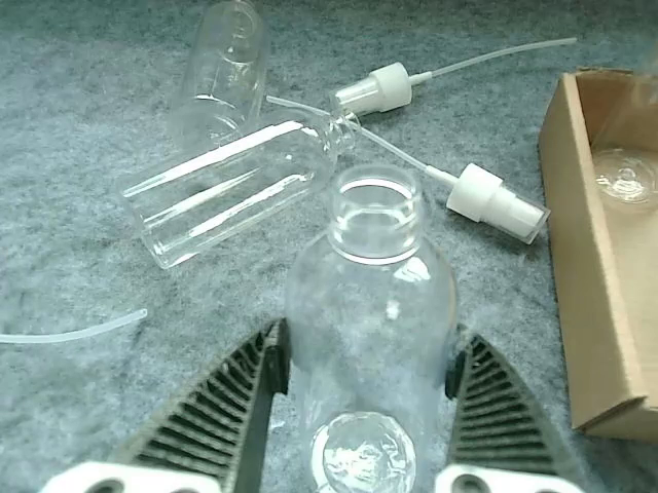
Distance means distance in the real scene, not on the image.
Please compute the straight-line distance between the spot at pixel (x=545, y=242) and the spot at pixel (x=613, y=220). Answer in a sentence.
The direct distance between the spot at pixel (x=545, y=242) and the spot at pixel (x=613, y=220) works out to 3.6 cm.
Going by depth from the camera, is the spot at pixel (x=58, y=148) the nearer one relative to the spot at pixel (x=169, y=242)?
no
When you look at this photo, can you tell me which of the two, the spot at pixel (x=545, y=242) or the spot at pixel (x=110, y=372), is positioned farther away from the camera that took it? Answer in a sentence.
As for the spot at pixel (x=545, y=242) and the spot at pixel (x=110, y=372), the farther away is the spot at pixel (x=545, y=242).
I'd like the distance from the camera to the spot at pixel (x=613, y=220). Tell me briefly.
The spot at pixel (x=613, y=220) sits 22.2 cm from the camera.
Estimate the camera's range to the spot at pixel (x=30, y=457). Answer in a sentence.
From where the picture was taken, the spot at pixel (x=30, y=457) is about 17.0 cm away.
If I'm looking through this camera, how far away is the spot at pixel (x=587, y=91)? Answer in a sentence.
The spot at pixel (x=587, y=91) lies at roughly 22.3 cm from the camera.
